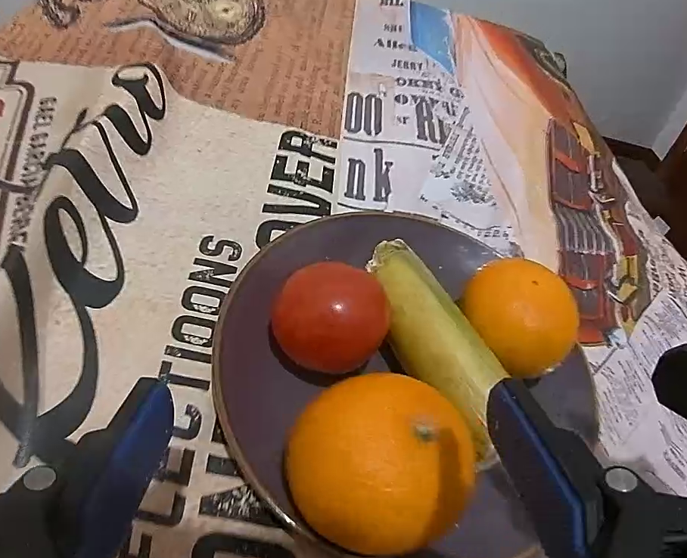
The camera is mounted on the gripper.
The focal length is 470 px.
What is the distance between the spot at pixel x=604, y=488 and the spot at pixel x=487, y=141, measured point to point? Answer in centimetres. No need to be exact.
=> approx. 34 centimetres
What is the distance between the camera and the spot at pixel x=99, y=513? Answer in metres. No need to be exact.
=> approx. 0.07 metres
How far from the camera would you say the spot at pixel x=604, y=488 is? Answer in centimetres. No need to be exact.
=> approx. 7 centimetres
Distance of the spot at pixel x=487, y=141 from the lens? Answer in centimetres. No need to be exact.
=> approx. 37 centimetres
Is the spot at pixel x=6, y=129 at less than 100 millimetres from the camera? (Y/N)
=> N
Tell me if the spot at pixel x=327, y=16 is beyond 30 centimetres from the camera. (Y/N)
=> Y
